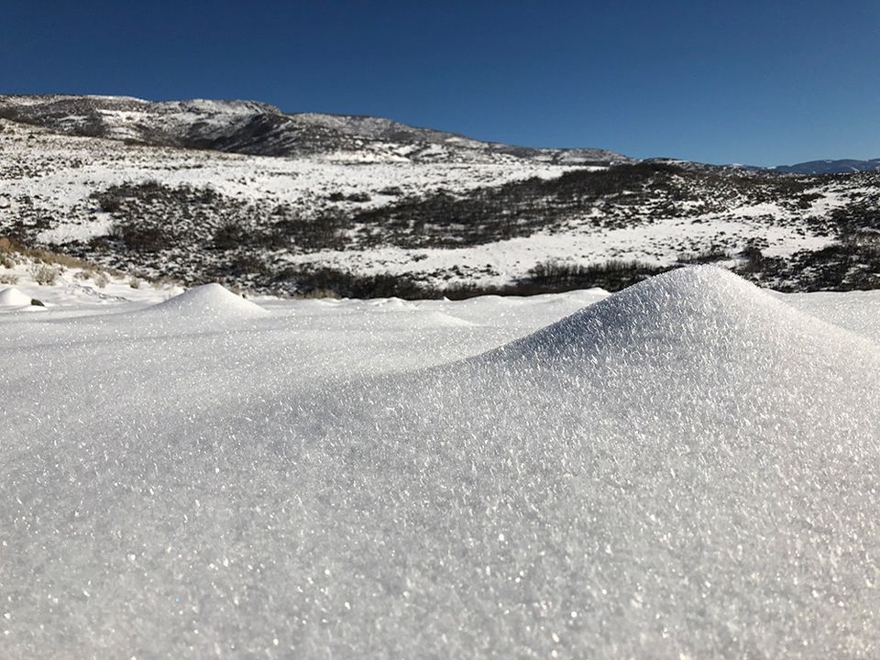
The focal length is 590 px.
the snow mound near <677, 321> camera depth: 515 mm
